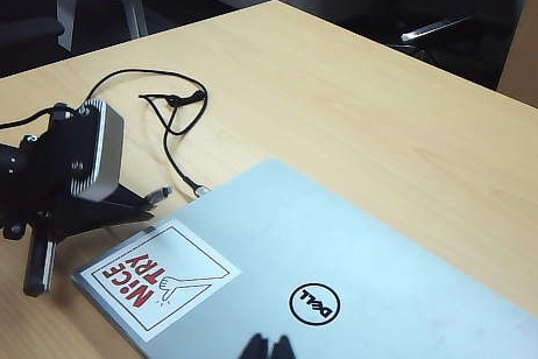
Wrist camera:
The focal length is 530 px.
Please say if the white sticker is on the left or right of the tool. Tell me briefly.
Answer:
Confirmed: left.
I need the approach-axis distance from the fingertips to the white sticker. Tell me briefly.
Answer:
0.253m or so.
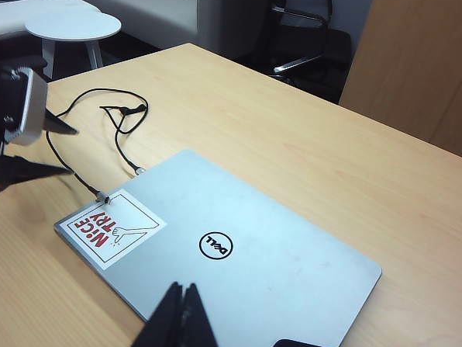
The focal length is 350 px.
Please say if the white sticker is on the left or right of the tool. Tell me briefly.
Answer:
Confirmed: left.
I need the approach-axis distance from the fingertips to the white sticker. Tell me briefly.
Answer:
0.251m or so.
